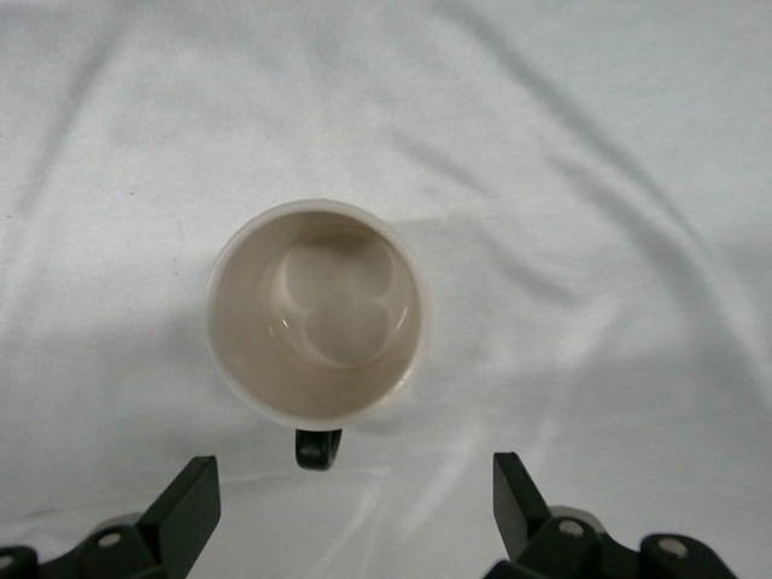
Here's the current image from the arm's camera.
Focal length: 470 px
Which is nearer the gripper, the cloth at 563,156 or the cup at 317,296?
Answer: The cup
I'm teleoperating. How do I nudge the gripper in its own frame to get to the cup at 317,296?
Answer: 0.028 m to the left, 0.045 m up, 0.108 m forward
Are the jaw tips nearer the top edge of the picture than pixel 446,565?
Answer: Yes
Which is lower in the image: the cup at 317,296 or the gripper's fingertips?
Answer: The gripper's fingertips
